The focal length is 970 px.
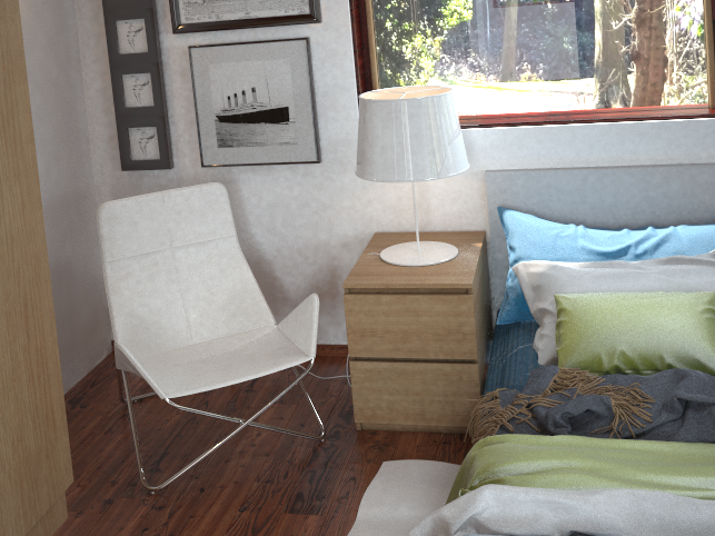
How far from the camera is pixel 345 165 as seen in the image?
12.7 ft

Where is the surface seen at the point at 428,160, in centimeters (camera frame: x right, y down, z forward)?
(24, -36, 329)

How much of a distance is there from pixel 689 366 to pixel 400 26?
165cm

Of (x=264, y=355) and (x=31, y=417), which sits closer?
(x=31, y=417)

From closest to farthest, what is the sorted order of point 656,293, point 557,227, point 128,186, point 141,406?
point 656,293 < point 557,227 < point 141,406 < point 128,186

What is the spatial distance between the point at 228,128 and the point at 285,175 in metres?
0.30

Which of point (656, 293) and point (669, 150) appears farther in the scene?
point (669, 150)

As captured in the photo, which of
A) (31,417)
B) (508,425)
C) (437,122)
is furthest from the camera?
(437,122)

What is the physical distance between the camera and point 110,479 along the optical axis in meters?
3.28

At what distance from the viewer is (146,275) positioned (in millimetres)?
3540

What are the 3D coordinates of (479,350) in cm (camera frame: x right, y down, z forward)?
(40, 26, 338)

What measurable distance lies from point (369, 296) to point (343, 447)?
50cm

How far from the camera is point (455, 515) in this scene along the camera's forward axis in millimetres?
2266

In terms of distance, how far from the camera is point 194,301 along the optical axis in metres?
3.60

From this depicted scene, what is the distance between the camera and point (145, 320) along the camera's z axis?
3.49m

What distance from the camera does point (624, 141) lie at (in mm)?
3619

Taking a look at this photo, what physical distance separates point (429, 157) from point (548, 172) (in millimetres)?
602

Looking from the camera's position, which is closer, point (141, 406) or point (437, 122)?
point (437, 122)

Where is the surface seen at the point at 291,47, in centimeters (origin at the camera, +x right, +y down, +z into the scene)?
(-25, -85, 371)

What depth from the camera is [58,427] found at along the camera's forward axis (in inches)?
107

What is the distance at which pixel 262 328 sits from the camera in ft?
11.8

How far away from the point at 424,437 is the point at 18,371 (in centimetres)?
144

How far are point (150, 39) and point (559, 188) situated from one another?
5.58 feet
